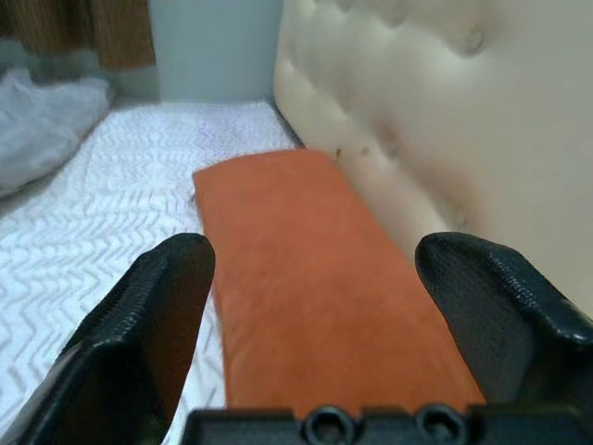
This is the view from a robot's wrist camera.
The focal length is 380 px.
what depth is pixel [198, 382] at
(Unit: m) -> Close to 0.386m.
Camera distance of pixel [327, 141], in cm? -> Pixel [327, 141] sits about 71.3cm away.
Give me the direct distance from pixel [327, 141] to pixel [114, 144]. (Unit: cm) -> ~44.4cm
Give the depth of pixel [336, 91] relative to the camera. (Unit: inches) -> It's about 26.6in away.
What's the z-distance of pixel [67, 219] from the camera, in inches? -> Around 22.4in.
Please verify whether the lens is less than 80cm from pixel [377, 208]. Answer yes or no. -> yes
